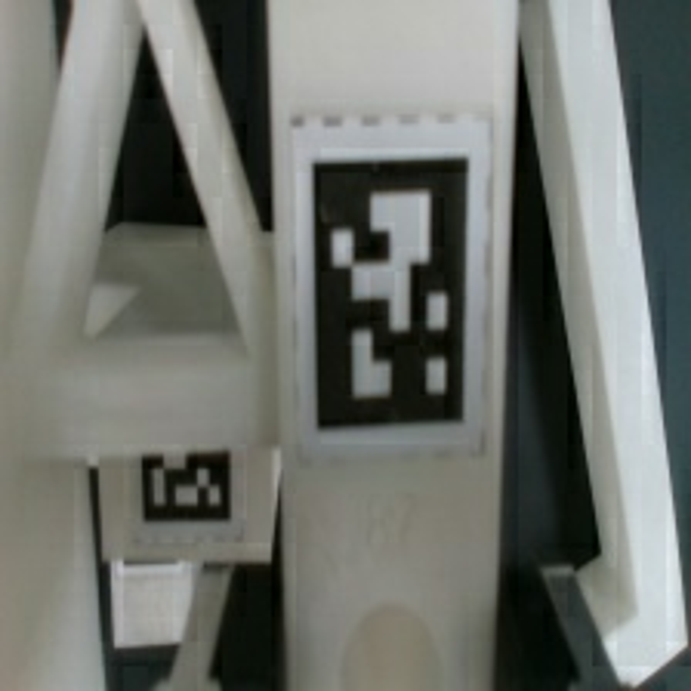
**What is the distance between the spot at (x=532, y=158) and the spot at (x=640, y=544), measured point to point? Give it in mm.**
100

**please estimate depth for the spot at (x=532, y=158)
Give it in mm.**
207

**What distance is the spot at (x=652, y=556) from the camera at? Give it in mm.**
202

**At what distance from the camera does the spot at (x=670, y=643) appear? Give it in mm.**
209

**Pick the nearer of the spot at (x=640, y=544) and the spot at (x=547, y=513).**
spot at (x=640, y=544)

